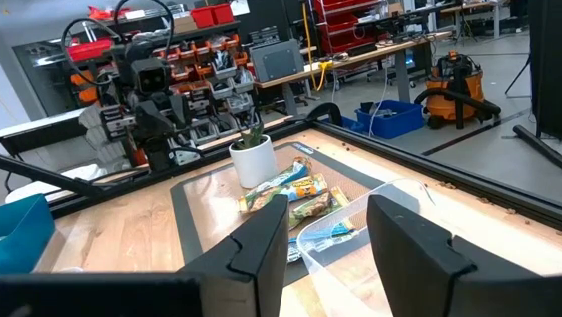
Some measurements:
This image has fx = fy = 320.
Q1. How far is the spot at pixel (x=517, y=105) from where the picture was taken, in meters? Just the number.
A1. 2.795

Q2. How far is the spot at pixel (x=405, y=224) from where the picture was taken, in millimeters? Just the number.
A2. 80

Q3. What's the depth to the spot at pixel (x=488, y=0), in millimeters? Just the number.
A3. 5144

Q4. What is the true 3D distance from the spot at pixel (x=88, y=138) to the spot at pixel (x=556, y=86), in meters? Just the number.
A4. 3.380

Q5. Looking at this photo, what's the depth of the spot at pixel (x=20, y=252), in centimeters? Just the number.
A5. 48.4

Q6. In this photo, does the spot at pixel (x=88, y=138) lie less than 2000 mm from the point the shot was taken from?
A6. No

